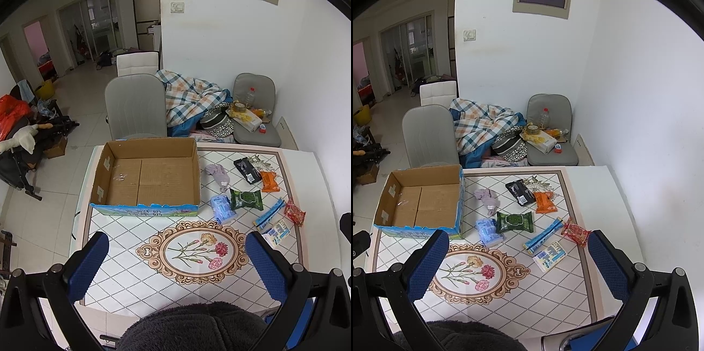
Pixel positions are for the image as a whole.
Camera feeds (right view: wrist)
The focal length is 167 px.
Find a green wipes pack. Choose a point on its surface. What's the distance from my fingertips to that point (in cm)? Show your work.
Where the fingertips would meet: pixel (519, 229), depth ≈ 12.9 cm
Green wipes pack: pixel (514, 222), depth ≈ 55.5 cm
Ahead = object depth − fingertip depth = 55.5 − 12.9 = 42.6 cm
Right of the fingertips ≈ -1.3 cm
Down from the fingertips ≈ 9.5 cm
Total distance = √(ahead² + right² + down²) = √(42.6² + (-1.3)² + 9.5²) = 43.7 cm
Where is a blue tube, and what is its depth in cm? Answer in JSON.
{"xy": [543, 238], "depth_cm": 54.7}
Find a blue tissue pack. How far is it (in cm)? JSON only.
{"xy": [488, 229], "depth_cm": 53.0}
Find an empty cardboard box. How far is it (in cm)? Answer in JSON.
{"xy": [422, 199], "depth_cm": 60.6}
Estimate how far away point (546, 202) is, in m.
0.607
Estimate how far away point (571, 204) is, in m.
0.659
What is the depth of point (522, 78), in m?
1.102
